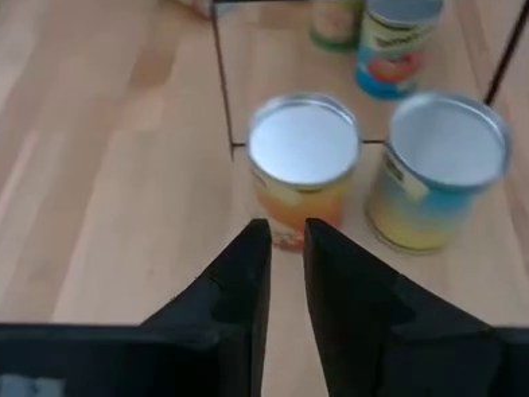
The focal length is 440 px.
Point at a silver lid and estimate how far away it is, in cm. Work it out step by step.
Position in the image: (303, 136)
Endpoints: (249, 139), (360, 139)
Span in pixels = 360 - 249 = 111 px
True span: about 6.5 cm
Depth = focal length * true span / span in pixels = 440 * 6.5 / 111 = 25.8 cm
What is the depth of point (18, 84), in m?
0.512
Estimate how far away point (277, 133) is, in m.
0.262
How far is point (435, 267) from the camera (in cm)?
34.1
